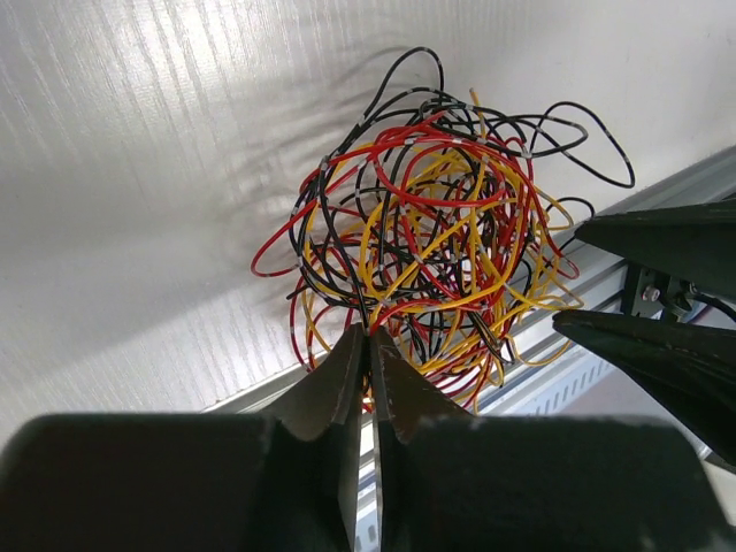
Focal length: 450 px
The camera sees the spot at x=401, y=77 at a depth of 16.9 centimeters.
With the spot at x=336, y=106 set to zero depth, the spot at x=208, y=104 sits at -2.2 centimeters.
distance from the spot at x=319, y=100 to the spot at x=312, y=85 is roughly 0.5 centimeters
